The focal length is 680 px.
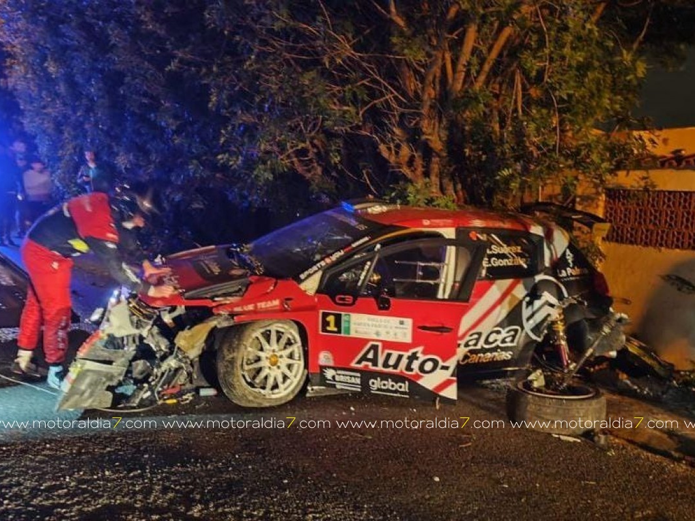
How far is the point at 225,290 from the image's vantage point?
5.03 m

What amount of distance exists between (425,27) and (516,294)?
3.13m

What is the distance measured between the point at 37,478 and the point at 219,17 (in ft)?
17.0

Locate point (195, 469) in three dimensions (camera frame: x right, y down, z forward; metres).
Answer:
(-0.93, 1.28, 4.14)

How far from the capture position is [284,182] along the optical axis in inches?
355

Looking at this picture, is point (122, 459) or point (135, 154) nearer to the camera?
point (122, 459)

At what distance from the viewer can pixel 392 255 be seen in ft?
17.6

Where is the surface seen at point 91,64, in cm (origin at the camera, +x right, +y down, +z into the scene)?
(-370, -284, 981)

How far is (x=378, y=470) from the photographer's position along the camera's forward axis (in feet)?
14.2

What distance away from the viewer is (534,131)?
21.5 ft

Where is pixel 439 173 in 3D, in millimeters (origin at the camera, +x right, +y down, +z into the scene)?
(1013, -959, 7457)

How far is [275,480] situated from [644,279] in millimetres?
5090

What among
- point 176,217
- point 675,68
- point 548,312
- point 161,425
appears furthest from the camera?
point 176,217

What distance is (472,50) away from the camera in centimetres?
720

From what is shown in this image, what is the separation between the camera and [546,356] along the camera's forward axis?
6336 millimetres

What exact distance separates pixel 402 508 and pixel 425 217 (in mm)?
2545

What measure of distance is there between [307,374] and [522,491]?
184cm

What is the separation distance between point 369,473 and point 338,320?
1.27 metres

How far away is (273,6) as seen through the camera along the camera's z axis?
273 inches

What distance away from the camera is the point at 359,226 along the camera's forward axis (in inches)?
221

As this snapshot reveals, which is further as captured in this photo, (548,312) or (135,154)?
(135,154)

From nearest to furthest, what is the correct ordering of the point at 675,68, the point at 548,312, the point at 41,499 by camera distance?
the point at 41,499
the point at 548,312
the point at 675,68

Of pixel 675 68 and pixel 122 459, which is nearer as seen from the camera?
pixel 122 459
